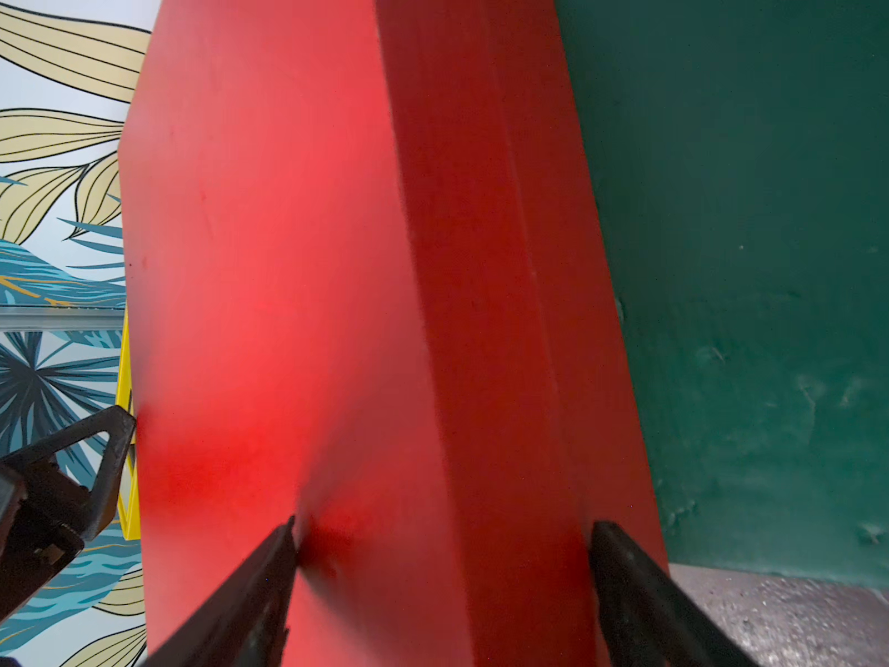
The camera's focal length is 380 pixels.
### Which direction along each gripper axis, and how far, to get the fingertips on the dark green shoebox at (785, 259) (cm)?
Go 11.1 cm right, 5.2 cm up and 5.7 cm forward.

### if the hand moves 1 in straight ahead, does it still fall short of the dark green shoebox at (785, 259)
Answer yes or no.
Yes

